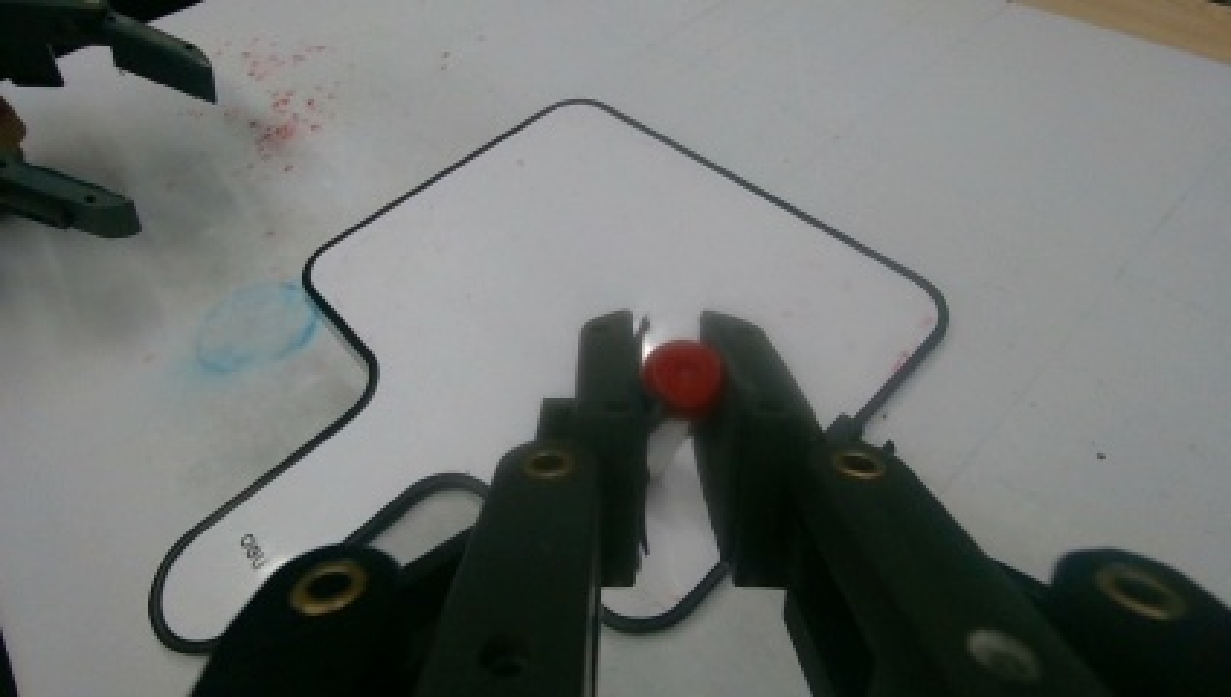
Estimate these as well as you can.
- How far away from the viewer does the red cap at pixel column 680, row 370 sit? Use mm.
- About 90 mm from the camera.
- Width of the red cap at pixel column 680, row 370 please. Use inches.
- Something like 0.4 in.
